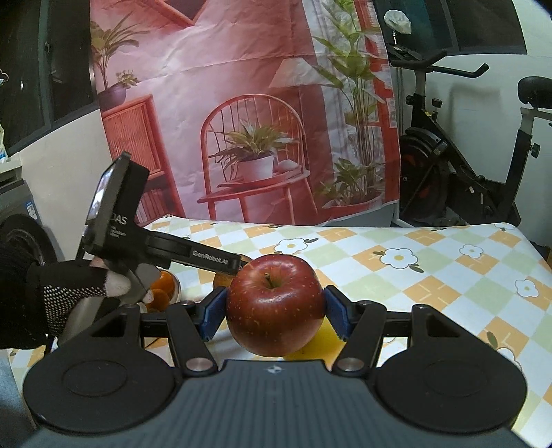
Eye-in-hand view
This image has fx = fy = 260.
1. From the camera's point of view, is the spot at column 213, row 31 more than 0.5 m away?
Yes
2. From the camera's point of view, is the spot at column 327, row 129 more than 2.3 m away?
No
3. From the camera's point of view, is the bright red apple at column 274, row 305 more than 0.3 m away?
No
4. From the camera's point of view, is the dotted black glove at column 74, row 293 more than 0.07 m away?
Yes
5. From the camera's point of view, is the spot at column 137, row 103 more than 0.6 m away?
Yes
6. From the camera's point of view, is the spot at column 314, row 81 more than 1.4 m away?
No
